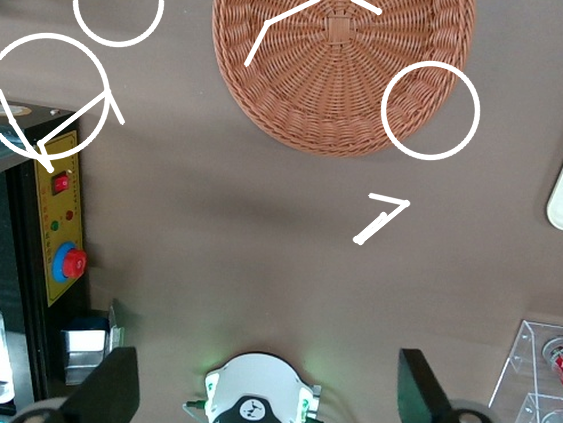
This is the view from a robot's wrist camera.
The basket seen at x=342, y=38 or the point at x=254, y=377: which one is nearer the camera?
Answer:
Closer: the basket seen at x=342, y=38
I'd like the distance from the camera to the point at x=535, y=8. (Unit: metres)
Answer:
Maybe 0.508 m.
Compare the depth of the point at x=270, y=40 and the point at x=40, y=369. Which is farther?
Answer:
The point at x=40, y=369, I'd say.
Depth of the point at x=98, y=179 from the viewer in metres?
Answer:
It's about 0.665 m away.
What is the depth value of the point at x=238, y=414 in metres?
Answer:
Its depth is about 0.637 m.
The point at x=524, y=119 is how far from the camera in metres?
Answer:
Its depth is about 0.557 m.
